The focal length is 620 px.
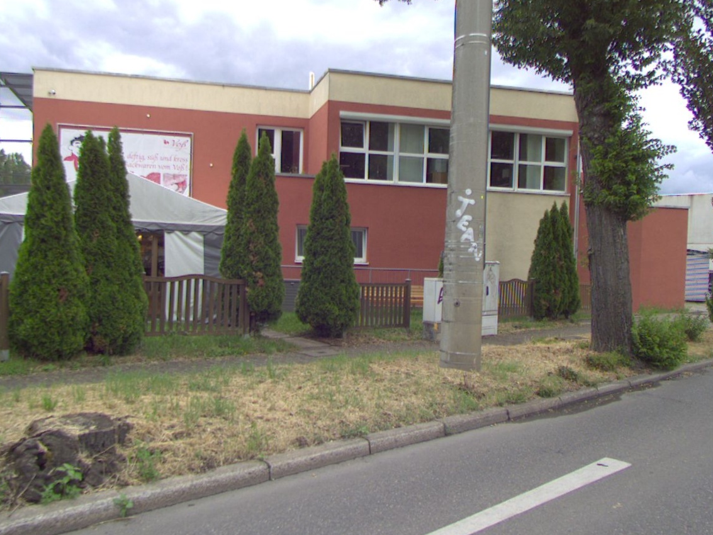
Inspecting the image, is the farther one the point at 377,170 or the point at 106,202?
the point at 377,170

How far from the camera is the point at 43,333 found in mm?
7736

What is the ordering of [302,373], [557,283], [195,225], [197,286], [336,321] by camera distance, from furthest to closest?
[557,283] > [195,225] > [336,321] > [197,286] > [302,373]

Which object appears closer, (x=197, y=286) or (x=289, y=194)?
(x=197, y=286)

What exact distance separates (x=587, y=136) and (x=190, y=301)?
763 cm

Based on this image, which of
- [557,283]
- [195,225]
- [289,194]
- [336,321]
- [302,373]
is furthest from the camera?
[289,194]

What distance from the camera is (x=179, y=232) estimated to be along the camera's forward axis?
1207 cm

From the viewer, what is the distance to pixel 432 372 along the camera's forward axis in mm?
7888

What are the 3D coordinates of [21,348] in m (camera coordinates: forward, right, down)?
(7.92, -4.44, 1.03)

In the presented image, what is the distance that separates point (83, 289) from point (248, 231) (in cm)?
305

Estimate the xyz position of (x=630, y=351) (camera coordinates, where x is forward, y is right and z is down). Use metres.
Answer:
(10.36, 4.32, 1.29)

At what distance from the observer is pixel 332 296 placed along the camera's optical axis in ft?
37.5

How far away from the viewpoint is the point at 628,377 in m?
9.60

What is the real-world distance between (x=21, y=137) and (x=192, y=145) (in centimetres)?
518

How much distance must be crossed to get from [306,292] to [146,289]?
3190 millimetres

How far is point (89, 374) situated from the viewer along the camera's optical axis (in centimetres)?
758

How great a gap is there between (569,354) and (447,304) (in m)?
2.99

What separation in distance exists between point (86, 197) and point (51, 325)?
72.7 inches

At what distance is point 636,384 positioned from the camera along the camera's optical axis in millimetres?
9463

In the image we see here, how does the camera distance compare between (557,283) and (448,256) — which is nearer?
(448,256)

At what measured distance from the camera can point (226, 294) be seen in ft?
33.9

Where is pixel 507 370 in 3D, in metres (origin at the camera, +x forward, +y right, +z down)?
(8.27, 1.93, 1.28)

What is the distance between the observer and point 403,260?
19466 millimetres
